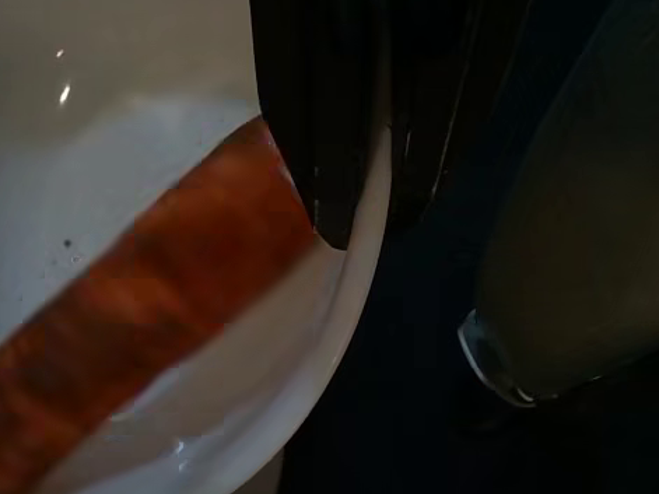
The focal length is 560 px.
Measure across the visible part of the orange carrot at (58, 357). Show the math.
Actual size ≈ 2.9 cm
Edges: (27, 322), (108, 414)
Apparent size = sqrt((108 - 27)^2 + (414 - 322)^2) = 123 px
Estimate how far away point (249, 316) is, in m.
0.126
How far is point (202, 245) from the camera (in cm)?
11.2
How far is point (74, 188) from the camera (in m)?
0.163
